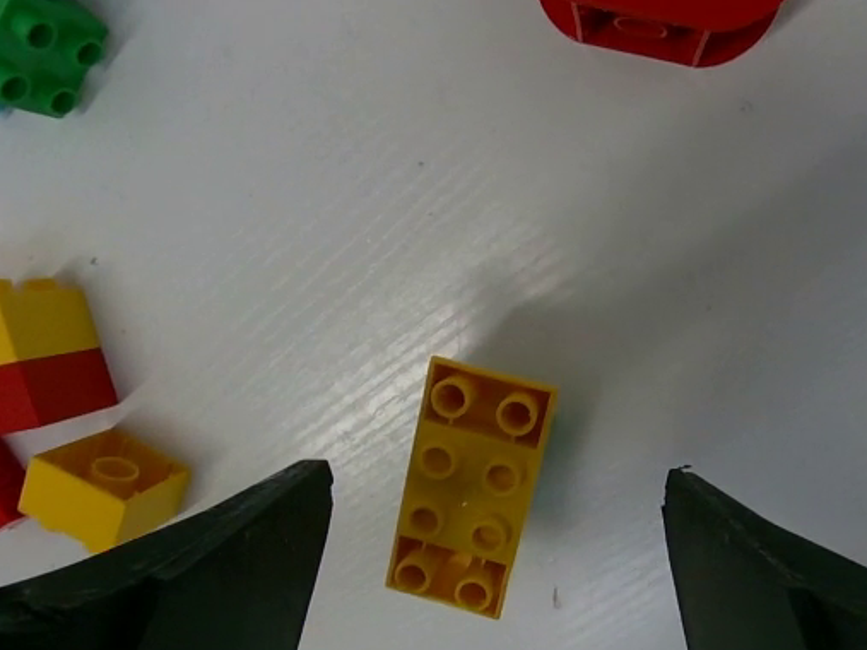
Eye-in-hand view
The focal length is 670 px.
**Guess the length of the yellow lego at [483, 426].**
6.1 cm

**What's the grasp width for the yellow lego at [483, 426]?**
3.1 cm

